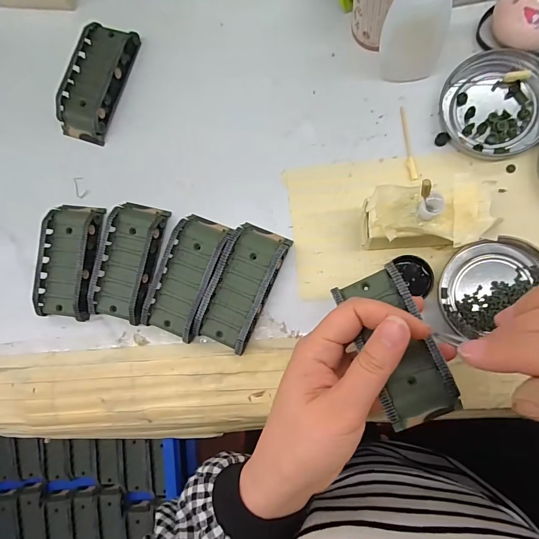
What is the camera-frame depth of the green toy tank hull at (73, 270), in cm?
30.5
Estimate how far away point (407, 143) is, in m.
0.273
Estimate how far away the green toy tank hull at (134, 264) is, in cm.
29.7
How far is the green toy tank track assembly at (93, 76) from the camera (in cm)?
31.1
